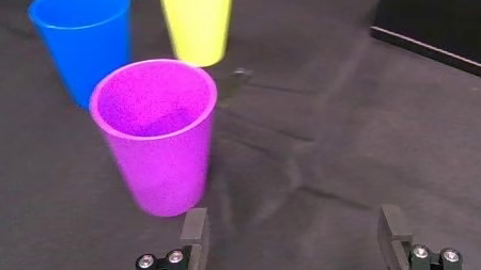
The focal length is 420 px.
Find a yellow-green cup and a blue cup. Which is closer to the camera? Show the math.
Yellow-green cup: pixel (196, 4), depth ~ 32.6 cm
Blue cup: pixel (83, 35), depth ~ 27.1 cm
Depths: 27.1 < 32.6
Closer to the camera: blue cup
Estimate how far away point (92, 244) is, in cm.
24.1
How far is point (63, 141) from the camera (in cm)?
30.0
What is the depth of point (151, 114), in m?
0.268
